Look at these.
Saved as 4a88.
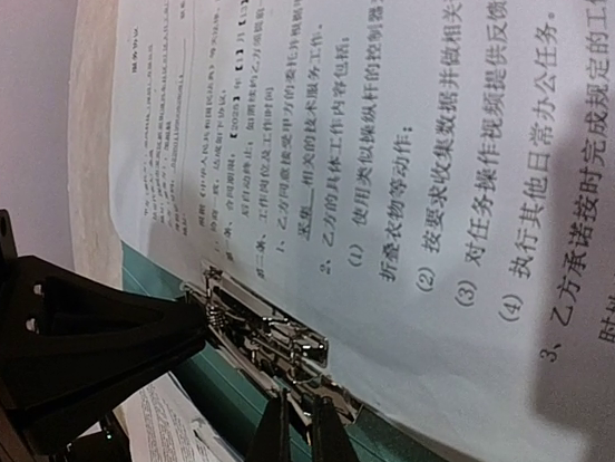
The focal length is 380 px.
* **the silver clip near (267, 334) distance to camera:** 11.1 centimetres
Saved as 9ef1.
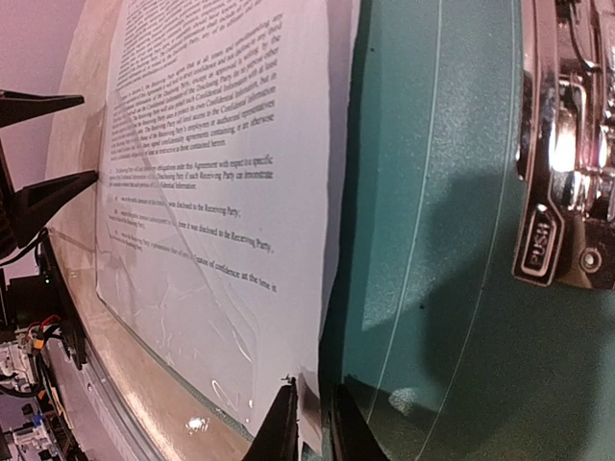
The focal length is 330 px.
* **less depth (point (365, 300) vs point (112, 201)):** point (365, 300)
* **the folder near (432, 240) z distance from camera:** 7.8 centimetres
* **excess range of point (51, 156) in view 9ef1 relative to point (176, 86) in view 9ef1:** 20.0 centimetres
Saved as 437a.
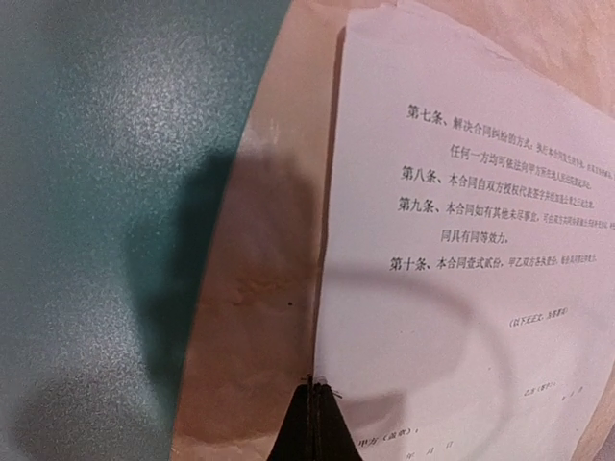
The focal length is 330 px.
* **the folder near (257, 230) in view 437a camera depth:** 8.7 centimetres
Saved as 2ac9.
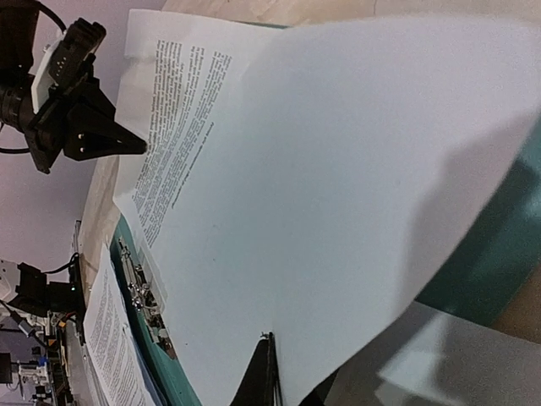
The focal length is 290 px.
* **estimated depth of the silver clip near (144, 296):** 21.5 centimetres
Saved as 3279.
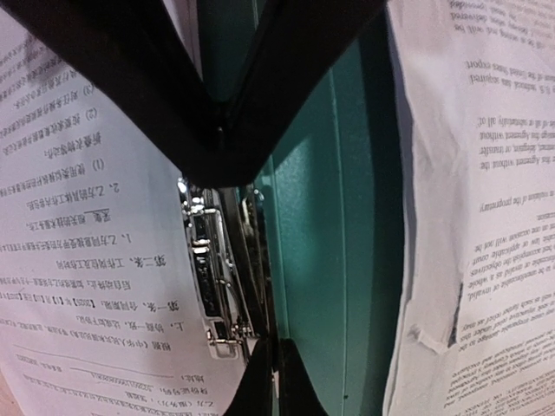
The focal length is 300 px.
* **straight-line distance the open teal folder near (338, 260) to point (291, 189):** 2.8 centimetres
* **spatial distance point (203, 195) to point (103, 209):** 4.3 centimetres
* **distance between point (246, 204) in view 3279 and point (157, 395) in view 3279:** 10.8 centimetres
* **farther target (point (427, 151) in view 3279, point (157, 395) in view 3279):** point (157, 395) in view 3279
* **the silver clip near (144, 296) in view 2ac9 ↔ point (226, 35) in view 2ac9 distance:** 21.4 centimetres
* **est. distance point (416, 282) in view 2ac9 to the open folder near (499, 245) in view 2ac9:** 3.0 centimetres
